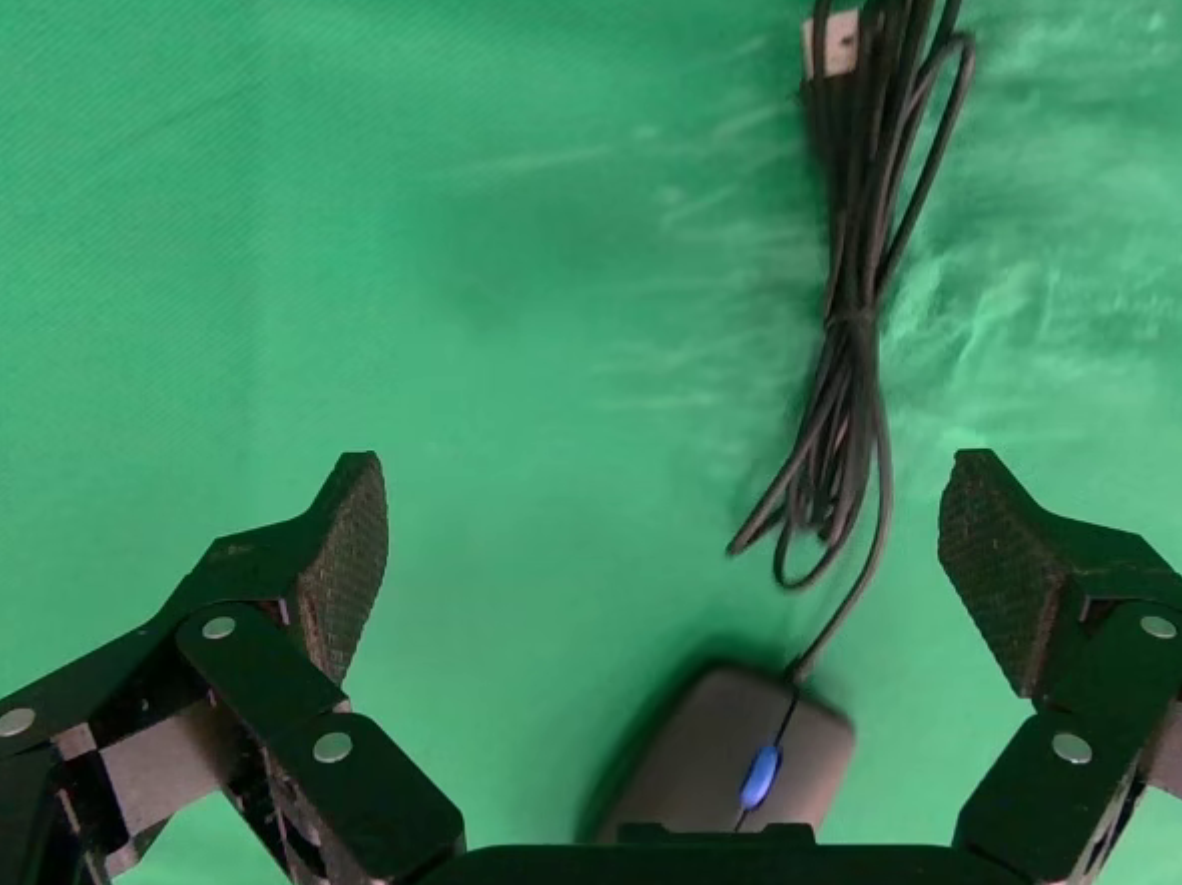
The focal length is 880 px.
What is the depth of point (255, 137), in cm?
20.8
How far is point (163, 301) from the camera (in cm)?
21.8
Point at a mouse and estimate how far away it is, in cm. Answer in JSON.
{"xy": [738, 755], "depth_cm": 25.7}
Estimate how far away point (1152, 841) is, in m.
0.287
